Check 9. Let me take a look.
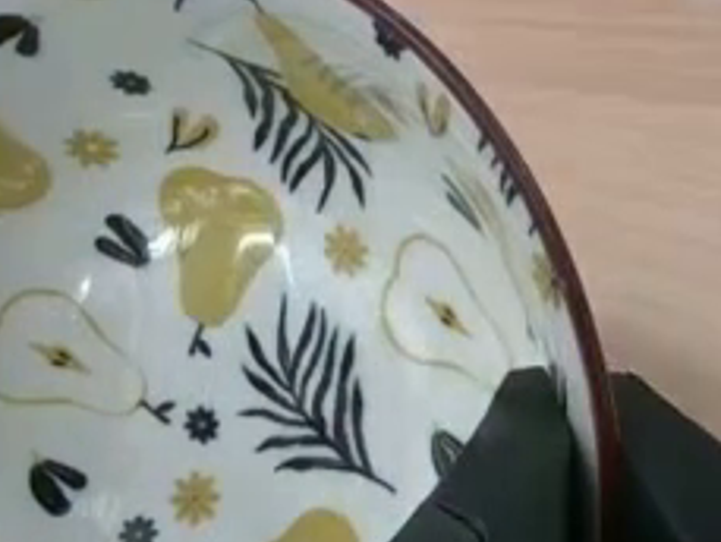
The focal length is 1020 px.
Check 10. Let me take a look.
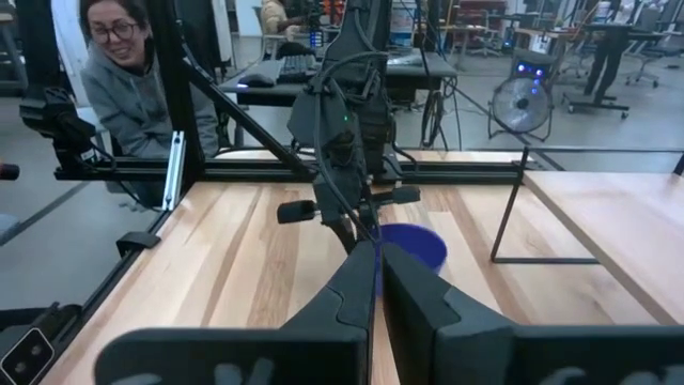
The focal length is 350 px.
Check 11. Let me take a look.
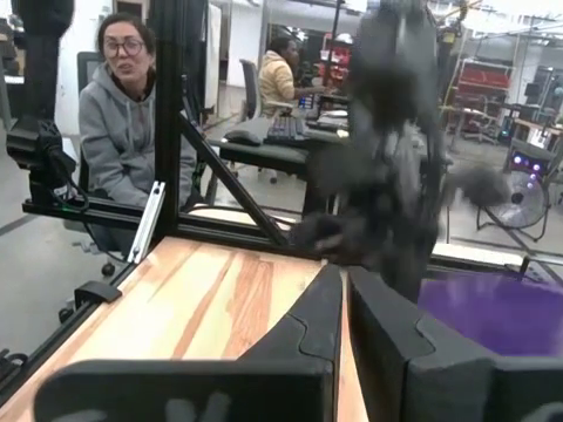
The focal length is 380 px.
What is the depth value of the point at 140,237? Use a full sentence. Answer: The picture puts the point at 140,237 at a depth of 639 millimetres.
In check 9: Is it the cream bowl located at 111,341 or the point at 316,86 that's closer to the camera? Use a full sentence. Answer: Of the point at 316,86 and the cream bowl located at 111,341, the one nearer the lens is the point at 316,86.
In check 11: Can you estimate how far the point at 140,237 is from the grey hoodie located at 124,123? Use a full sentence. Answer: A straight line from the grey hoodie located at 124,123 to the point at 140,237 would be 823 millimetres long.
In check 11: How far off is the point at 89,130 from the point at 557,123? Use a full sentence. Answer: Measured in 3D, the distance from the point at 557,123 to the point at 89,130 is 4299 millimetres.
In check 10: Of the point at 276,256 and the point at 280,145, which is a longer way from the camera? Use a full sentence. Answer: Out of the point at 276,256 and the point at 280,145, the one further from the camera is the point at 280,145.
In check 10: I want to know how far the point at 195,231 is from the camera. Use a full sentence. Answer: Along the camera's viewing axis, the point at 195,231 is 540 millimetres out.
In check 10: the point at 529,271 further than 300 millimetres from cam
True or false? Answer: true
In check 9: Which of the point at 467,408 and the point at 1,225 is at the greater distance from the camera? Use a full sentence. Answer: Comparing the point at 467,408 with the point at 1,225, the object at greater depth is the point at 1,225.
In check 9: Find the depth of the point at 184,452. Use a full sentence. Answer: The range from the camera to the point at 184,452 is 155 millimetres.
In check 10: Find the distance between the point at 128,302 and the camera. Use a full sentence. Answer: The point at 128,302 sits 412 millimetres from the camera.
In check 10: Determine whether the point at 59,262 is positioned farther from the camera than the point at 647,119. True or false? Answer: false
